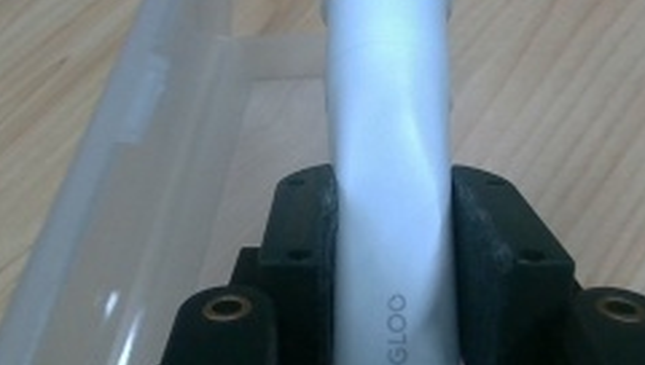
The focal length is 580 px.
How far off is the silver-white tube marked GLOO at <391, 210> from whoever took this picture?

88 mm.

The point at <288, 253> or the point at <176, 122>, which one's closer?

The point at <288, 253>.

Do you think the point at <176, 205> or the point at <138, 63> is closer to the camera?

The point at <138, 63>.

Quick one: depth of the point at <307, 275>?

74 mm.

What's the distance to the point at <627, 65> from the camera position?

187 mm.

